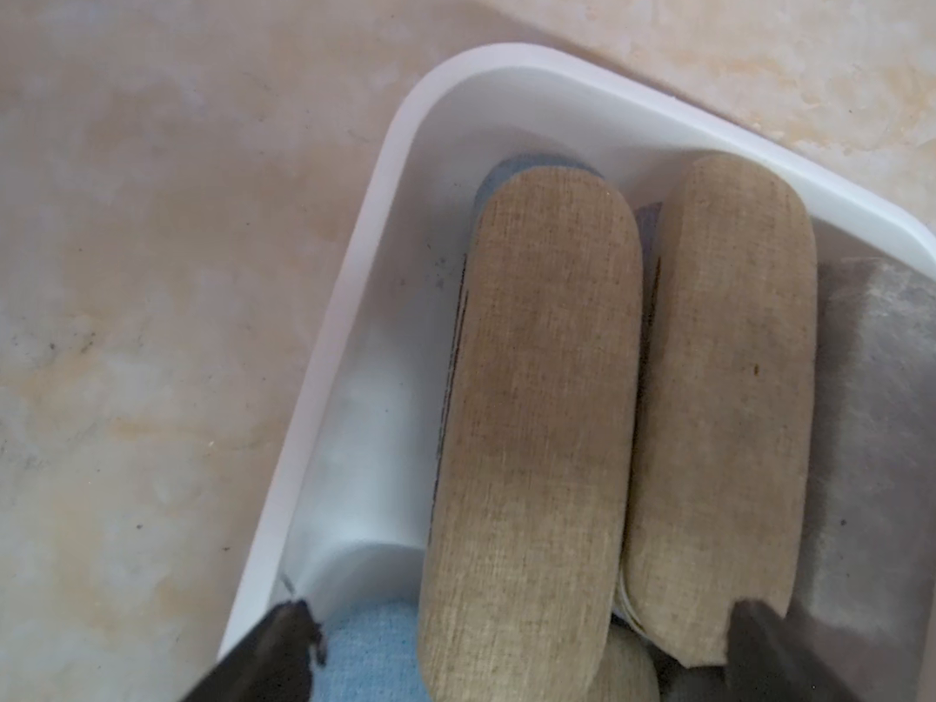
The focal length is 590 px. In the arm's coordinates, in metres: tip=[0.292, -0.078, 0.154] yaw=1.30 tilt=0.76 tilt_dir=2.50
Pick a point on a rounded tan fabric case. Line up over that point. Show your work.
Rounded tan fabric case: at (538, 419)
Where the gripper would land: (426, 556)
Offset right in the image ~ 0.030 m
Offset up in the image ~ 0.035 m
Image right, in the arm's axes = (cos(yaw), sin(yaw)) = (cos(1.30), sin(1.30)) = (0.267, 0.964)
Image up, in the arm's axes = (-sin(yaw), cos(yaw)) = (-0.964, 0.267)
Move = offset right * image right + offset up * image up = 0.030 * (0.267, 0.964) + 0.035 * (-0.964, 0.267) = (-0.026, 0.038) m
Goal = tip + move = (0.292, -0.078) + (-0.026, 0.038) = (0.266, -0.040) m
Length of the move = sqrt((-0.026)**2 + 0.038**2) = 0.046 m
Lined up already (within 0.02 m)? 0.046 >= 0.02, so no
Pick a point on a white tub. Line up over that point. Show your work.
White tub: at (510, 100)
Where the gripper would land: (426, 556)
Offset right in the image ~ 0.026 m
Offset up in the image ~ 0.140 m
Image right, in the arm's axes = (cos(yaw), sin(yaw)) = (cos(1.30), sin(1.30)) = (0.267, 0.964)
Image up, in the arm's axes = (-sin(yaw), cos(yaw)) = (-0.964, 0.267)
Move = offset right * image right + offset up * image up = 0.026 * (0.267, 0.964) + 0.140 * (-0.964, 0.267) = (-0.128, 0.062) m
Goal = tip + move = (0.292, -0.078) + (-0.128, 0.062) = (0.164, -0.016) m
Length of the move = sqrt((-0.128)**2 + 0.062**2) = 0.142 m
Lined up already (within 0.02 m)? 0.142 >= 0.02, so no
